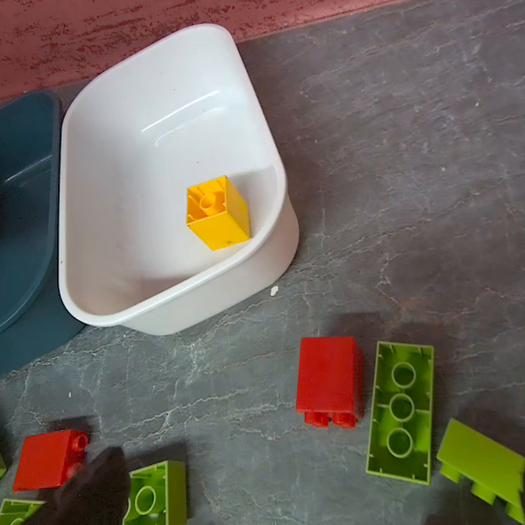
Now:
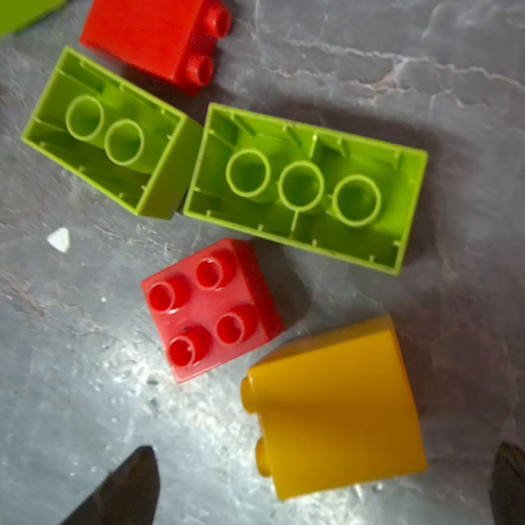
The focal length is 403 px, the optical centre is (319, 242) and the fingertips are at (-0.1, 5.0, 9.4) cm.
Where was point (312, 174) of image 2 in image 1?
[152, 492]
